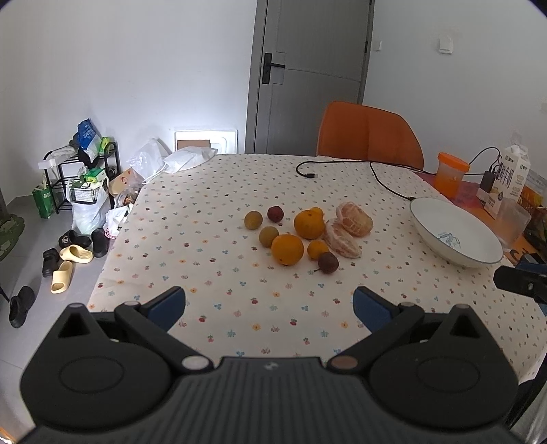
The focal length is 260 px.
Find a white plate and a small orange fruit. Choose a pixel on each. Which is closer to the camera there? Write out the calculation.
White plate: at (451, 230), depth ≈ 40.8 cm
Small orange fruit: at (318, 247), depth ≈ 31.2 cm
Comparison: 31.2 < 40.8
Closer: small orange fruit
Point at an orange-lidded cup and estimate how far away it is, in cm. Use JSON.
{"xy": [453, 168], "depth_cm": 54.3}
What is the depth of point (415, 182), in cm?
62.7
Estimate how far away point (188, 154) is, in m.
0.529
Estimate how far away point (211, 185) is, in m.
0.475
